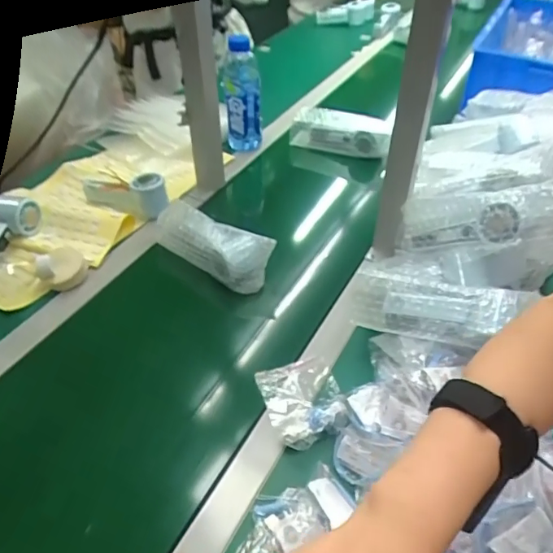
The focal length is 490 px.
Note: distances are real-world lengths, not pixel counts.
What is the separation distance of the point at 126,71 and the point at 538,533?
56.53 inches

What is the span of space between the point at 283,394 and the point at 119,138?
0.631 meters

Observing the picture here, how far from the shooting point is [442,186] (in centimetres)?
65.2

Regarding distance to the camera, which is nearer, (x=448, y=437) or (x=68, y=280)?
(x=448, y=437)

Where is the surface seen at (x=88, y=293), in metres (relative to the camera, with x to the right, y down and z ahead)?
(-0.269, 0.025, 0.700)

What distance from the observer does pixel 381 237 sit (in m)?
1.256

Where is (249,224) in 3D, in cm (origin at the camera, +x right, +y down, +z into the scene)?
(-6.3, -12.2, 113.7)

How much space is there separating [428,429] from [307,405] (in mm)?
266

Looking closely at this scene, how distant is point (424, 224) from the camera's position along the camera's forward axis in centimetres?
62.7

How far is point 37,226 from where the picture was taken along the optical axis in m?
0.759

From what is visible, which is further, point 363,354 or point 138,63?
point 138,63

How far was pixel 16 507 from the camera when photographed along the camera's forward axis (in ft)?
2.799

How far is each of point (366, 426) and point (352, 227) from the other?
765mm

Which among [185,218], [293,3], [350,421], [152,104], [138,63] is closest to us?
[350,421]

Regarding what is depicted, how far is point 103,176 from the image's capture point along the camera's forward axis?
806mm

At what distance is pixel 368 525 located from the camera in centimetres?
26.9

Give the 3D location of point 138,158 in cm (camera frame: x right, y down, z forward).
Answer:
(-25.3, -21.7, 89.6)

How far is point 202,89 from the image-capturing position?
73.3cm

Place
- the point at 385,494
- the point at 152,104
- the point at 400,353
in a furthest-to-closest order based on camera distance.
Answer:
the point at 152,104 → the point at 400,353 → the point at 385,494

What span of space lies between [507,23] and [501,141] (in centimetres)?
65.5

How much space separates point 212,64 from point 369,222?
595 mm

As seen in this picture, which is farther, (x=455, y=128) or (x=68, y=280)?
(x=455, y=128)

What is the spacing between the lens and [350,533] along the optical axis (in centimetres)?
26.8
